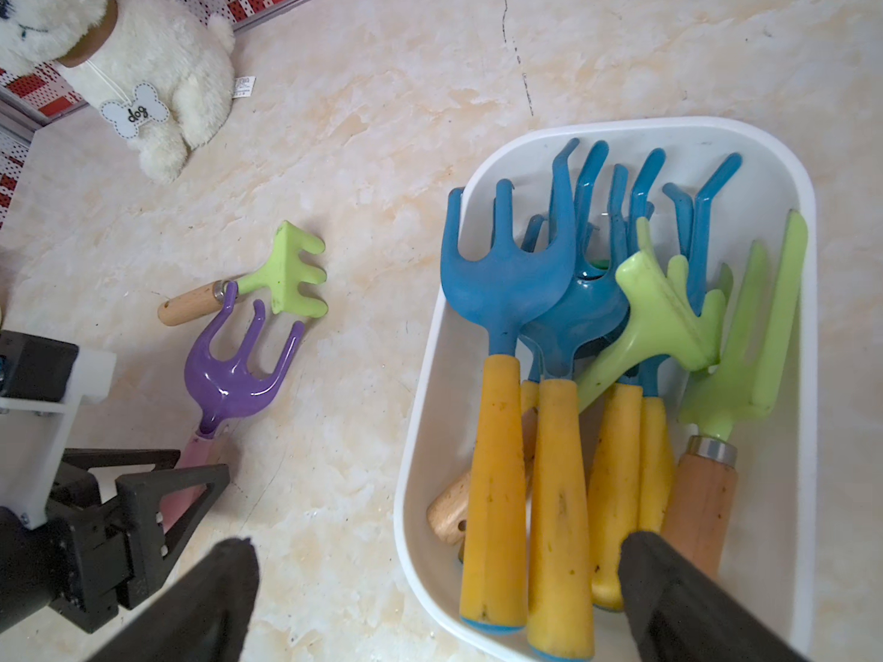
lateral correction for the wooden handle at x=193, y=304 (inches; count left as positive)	+8.5
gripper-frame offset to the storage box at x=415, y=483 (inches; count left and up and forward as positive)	+0.4, -2.7, +3.7
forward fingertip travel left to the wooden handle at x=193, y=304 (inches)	10.6
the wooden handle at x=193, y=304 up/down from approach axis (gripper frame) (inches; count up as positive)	-1.9
